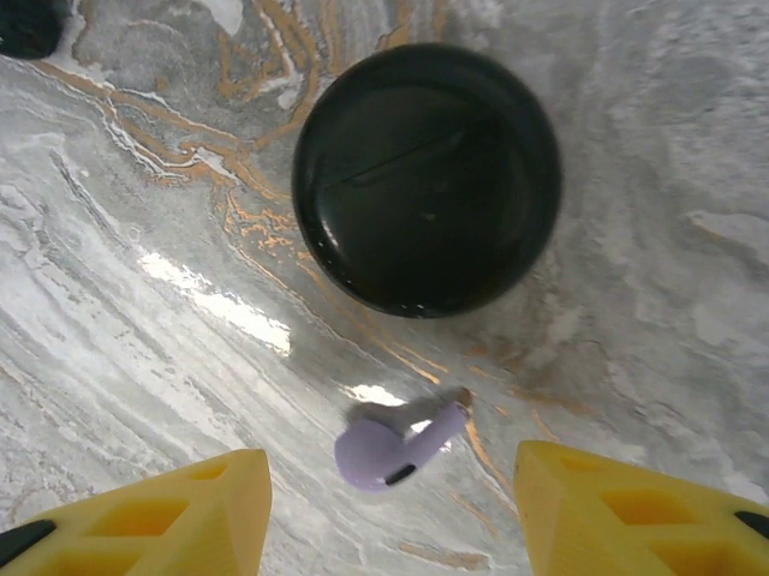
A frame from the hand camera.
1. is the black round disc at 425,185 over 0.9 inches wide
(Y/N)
Y.
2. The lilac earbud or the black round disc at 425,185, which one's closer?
black round disc
